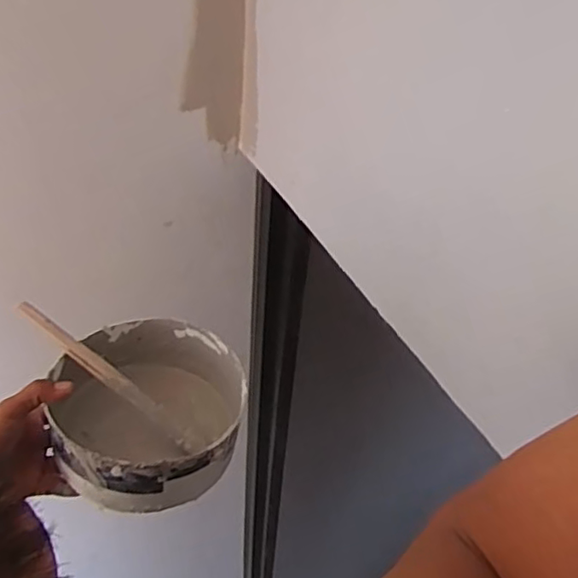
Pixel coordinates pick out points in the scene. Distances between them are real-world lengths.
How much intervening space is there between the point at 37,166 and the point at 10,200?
0.06 metres

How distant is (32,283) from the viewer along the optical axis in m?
0.81

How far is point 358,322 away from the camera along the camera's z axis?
852mm

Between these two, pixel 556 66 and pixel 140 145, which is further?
pixel 140 145

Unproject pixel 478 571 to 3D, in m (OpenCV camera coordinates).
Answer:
(0.090, 0.134, 0.291)

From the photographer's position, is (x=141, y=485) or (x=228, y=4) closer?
(x=141, y=485)

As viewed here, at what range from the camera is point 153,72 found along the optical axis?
2.238 feet

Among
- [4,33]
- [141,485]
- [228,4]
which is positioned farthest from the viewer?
[228,4]

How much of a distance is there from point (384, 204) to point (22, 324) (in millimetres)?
549

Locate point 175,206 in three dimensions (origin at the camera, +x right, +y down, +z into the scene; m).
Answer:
(-0.150, -0.109, 0.807)

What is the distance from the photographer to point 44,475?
57.5 cm

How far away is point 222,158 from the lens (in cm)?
78.7

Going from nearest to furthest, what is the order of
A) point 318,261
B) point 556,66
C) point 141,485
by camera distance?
1. point 556,66
2. point 141,485
3. point 318,261

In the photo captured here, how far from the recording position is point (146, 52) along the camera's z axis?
2.167 feet

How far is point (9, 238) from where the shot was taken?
2.516ft

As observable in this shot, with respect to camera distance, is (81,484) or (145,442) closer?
(81,484)

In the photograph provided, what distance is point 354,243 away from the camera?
593 mm

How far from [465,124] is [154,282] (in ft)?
1.75

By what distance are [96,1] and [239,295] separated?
0.47 m

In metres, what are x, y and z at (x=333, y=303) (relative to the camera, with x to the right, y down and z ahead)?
(0.063, 0.020, 0.858)

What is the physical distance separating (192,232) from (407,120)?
1.316 ft

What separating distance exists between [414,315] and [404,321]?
16mm

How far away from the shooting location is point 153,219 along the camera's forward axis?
80.8cm
